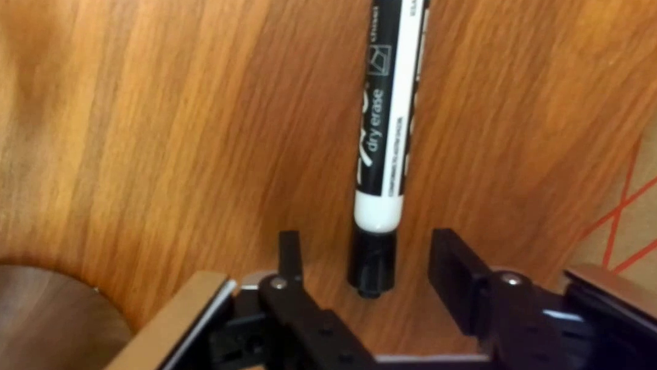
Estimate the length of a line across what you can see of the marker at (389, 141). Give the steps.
True size ≈ 1.7 cm
Edge pixels: (360, 138), (409, 143)
Apparent size = sqrt((409 - 360)^2 + (143 - 138)^2) = 49 px
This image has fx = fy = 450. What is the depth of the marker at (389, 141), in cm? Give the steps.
Depth = focal length * true size / apparent size = 450 * 1.7 / 49 = 15.6 cm
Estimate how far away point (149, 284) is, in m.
0.175
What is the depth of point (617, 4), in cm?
15.3
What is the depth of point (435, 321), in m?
0.190
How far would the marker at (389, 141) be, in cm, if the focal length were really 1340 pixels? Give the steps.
Depth = focal length * true size / apparent size = 1340 * 1.7 / 49 = 46.5 cm
